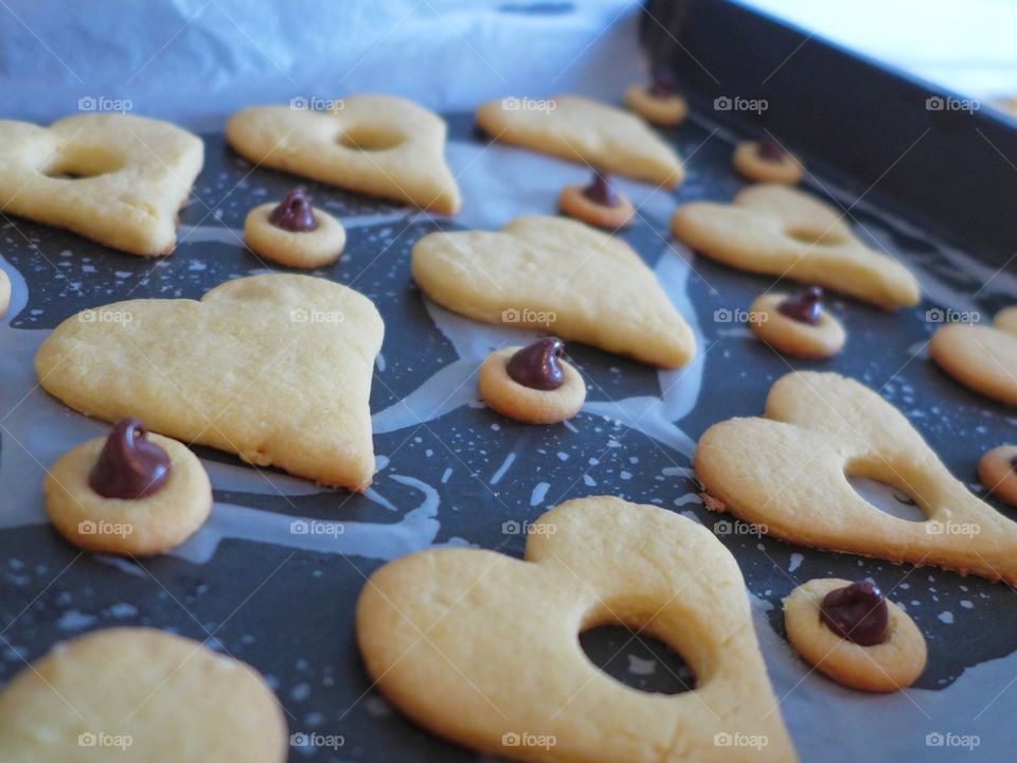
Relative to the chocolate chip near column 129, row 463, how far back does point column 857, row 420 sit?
61 millimeters
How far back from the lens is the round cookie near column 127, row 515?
233 millimeters
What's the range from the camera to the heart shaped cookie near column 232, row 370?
263 millimeters
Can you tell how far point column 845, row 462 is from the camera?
285 millimeters
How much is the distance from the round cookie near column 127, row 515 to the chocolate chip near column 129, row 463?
8 millimeters
